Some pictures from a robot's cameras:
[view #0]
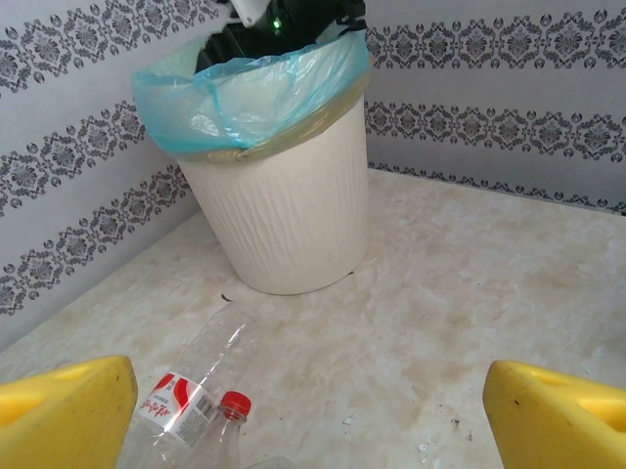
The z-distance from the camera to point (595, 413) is 7.0 cm.
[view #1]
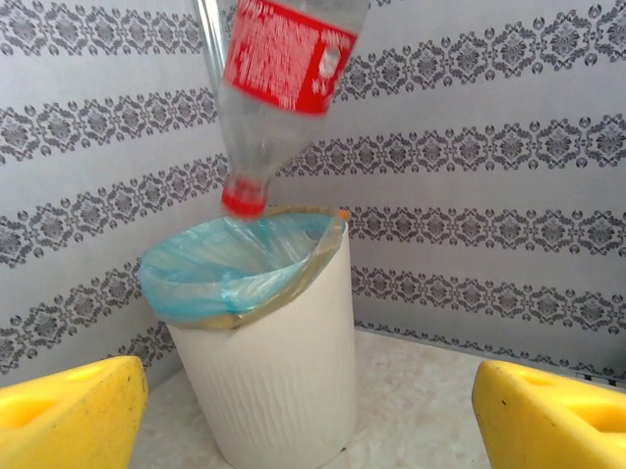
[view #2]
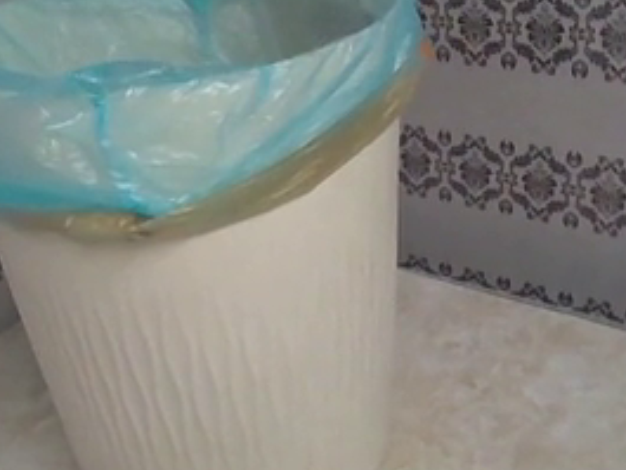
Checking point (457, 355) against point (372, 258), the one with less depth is point (372, 258).
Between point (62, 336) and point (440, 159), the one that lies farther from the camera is point (440, 159).
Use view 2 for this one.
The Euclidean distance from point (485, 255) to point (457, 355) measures 17.2 cm.
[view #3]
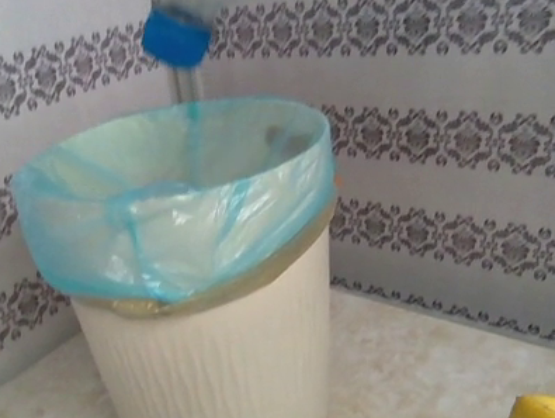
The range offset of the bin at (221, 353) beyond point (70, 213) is 5.5 cm.
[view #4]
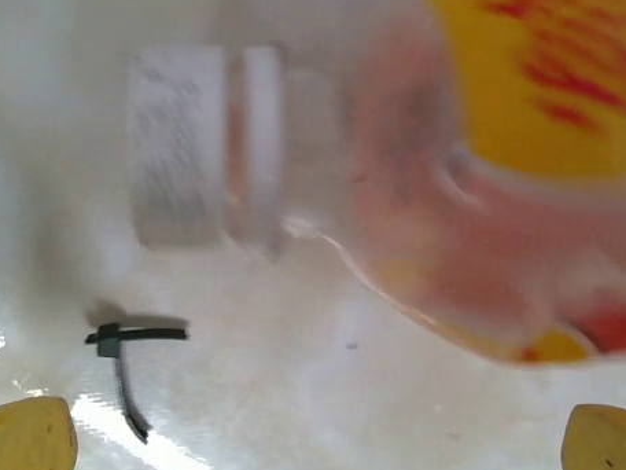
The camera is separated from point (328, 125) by 11.6 cm.
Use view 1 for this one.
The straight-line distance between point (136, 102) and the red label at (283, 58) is 57.4 cm.
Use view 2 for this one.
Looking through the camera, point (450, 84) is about 80.4 cm away.
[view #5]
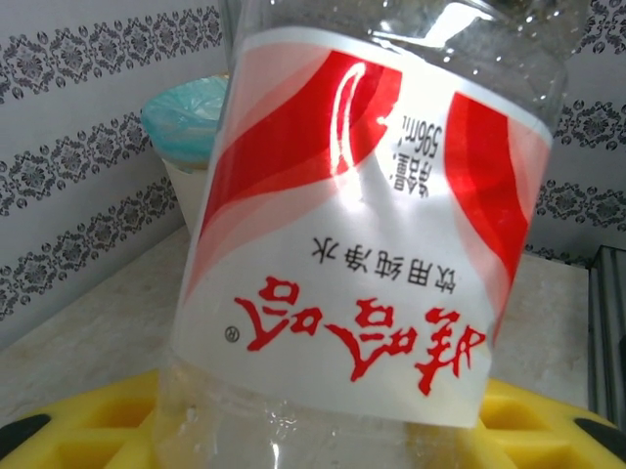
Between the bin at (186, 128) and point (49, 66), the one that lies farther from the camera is point (49, 66).
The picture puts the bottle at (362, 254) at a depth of 4.9 cm.
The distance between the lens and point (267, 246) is 5.1 cm.
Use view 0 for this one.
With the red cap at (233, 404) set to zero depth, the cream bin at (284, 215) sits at 6.2 cm.
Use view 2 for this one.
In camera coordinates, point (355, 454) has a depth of 57.3 cm.
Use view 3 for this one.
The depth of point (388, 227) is 77.1 cm.
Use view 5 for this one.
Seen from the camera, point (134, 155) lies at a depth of 66.9 cm.
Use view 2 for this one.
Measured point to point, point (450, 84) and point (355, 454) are 36.3 cm apart.
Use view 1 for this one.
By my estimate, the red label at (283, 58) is 18.8 cm from the camera.
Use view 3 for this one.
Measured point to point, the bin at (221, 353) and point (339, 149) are 41.6 cm apart.
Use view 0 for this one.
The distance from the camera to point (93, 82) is 58.1 cm.
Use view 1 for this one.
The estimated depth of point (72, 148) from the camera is 57.7 cm.
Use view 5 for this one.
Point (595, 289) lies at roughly 57.7 cm from the camera.
